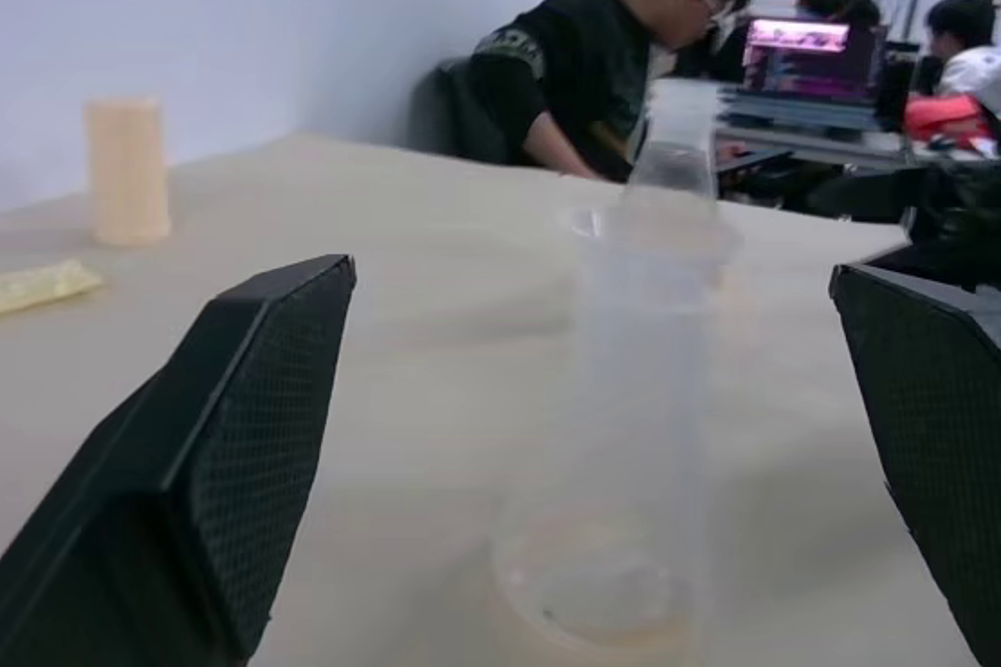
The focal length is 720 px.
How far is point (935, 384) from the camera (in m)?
0.08
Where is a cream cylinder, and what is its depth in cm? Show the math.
Position in the image: (123, 127)
Opposite edges: (122, 99), (133, 245)
Size in the image = √((133 - 122)² + (245 - 99)²) = 146 px
Actual size ≈ 10.3 cm
Depth = focal length · actual size / size in the image = 720 · 10.3 / 146 = 50.8 cm
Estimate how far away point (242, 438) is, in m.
0.07
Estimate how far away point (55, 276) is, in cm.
44.0
